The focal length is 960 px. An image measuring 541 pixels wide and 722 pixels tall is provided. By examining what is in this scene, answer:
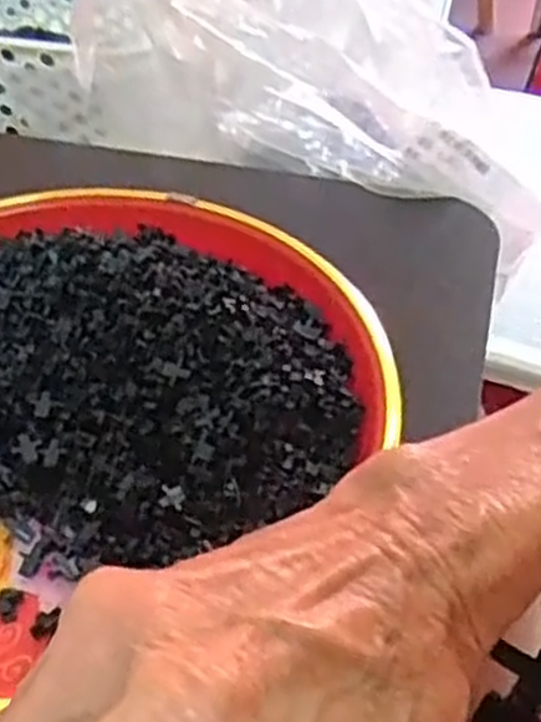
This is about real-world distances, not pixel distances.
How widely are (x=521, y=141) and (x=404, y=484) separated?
843mm

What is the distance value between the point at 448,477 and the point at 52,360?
158 millimetres

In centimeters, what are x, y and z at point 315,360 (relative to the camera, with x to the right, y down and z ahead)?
(1.6, 0.0, 33.5)

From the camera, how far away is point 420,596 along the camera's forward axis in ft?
0.648

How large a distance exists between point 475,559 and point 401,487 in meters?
0.026

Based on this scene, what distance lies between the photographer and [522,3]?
7.587 feet

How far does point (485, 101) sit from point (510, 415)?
83.4 cm

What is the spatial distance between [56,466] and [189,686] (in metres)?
0.165

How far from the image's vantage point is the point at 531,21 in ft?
7.560

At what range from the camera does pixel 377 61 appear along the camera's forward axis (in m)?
0.543

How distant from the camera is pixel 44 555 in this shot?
0.987 feet

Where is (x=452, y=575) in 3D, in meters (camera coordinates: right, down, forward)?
(0.038, 0.045, 0.202)

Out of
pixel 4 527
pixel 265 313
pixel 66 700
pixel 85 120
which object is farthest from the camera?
pixel 85 120

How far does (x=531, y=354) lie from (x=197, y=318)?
521 millimetres

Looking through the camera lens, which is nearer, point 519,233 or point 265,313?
point 265,313

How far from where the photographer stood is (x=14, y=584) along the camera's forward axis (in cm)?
29.6

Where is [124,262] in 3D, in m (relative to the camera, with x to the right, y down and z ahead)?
(-0.052, -0.035, 0.347)

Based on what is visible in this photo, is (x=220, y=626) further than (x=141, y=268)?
No

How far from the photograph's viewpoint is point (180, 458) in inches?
12.26

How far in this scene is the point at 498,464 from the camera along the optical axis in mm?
229

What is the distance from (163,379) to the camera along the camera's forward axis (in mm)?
320

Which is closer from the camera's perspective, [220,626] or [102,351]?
[220,626]

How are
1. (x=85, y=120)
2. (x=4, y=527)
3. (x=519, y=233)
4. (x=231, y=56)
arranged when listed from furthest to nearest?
(x=85, y=120), (x=519, y=233), (x=231, y=56), (x=4, y=527)
